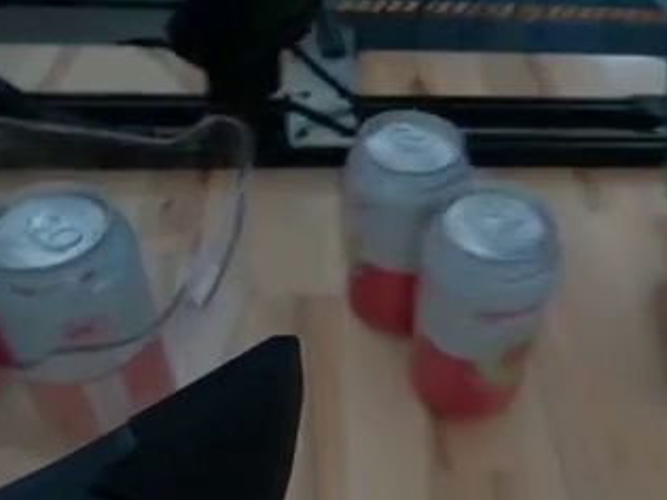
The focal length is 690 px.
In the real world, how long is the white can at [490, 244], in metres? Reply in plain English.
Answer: Lengthwise, the white can at [490, 244] comes in at around 0.124 metres.
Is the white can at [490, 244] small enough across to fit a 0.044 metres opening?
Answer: no
